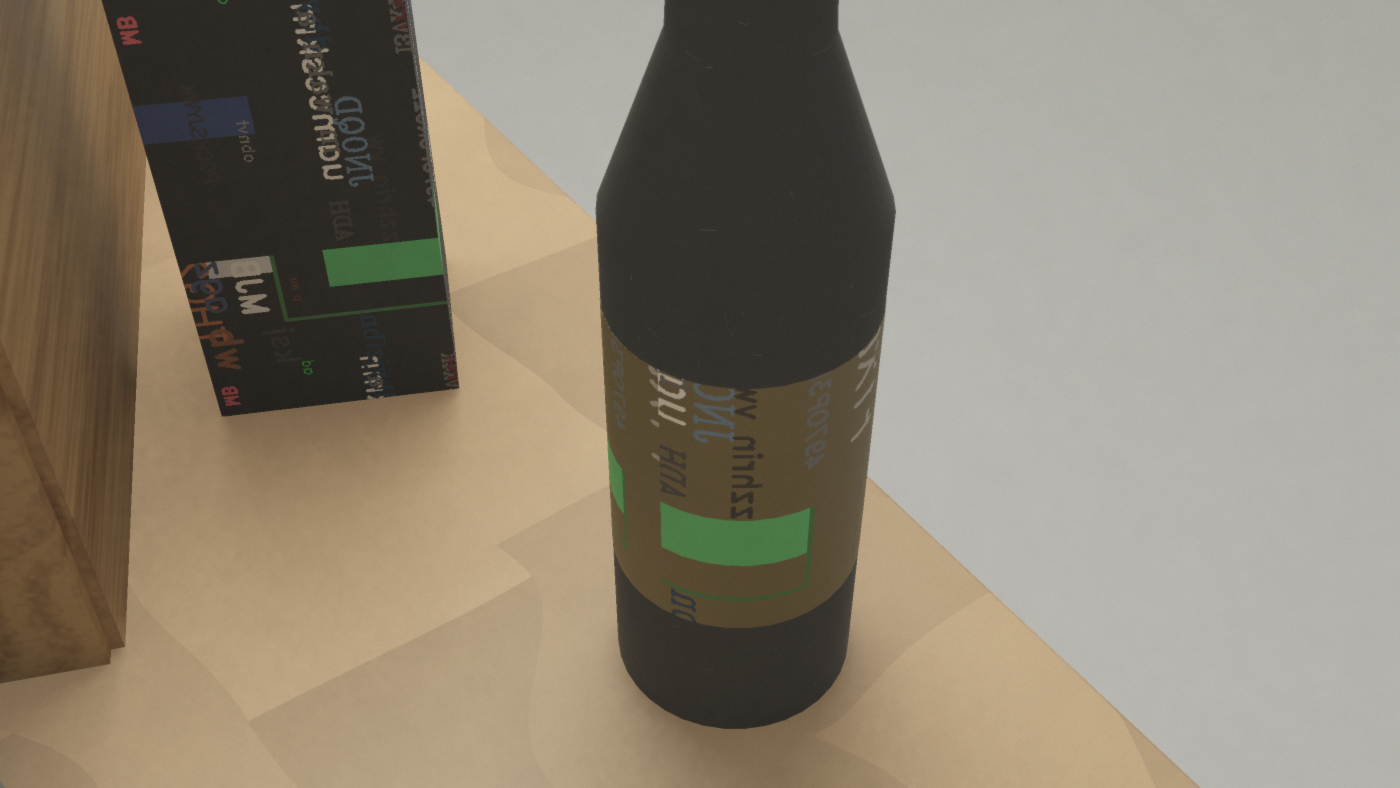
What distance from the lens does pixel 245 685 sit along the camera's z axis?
39.3cm

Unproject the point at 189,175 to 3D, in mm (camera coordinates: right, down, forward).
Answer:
(-133, -57, 405)

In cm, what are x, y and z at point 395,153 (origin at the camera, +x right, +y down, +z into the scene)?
(-8.1, -6.4, 41.2)

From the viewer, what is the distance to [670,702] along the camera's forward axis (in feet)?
1.26

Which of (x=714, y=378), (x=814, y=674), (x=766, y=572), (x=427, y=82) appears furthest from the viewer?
(x=427, y=82)

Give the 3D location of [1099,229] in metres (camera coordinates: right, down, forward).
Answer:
(0.419, -0.173, 1.631)

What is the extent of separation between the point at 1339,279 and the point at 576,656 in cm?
136.7

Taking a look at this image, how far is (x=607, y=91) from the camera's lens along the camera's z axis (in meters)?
1.82

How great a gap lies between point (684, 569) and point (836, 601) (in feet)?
0.14

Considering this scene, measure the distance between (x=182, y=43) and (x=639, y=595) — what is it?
0.17m

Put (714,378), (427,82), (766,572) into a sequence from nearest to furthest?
(714,378)
(766,572)
(427,82)

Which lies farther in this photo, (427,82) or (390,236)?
(427,82)

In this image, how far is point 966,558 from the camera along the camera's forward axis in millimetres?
1301

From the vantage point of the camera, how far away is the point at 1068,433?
1.41 meters

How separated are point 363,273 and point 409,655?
10.9 centimetres

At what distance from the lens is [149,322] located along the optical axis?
0.49m

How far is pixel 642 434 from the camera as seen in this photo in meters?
0.33

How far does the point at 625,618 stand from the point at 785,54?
162 millimetres

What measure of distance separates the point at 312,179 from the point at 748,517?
0.533ft

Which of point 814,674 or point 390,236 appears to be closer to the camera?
point 814,674

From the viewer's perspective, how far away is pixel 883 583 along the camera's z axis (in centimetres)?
41.8

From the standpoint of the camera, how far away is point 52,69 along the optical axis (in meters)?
0.42
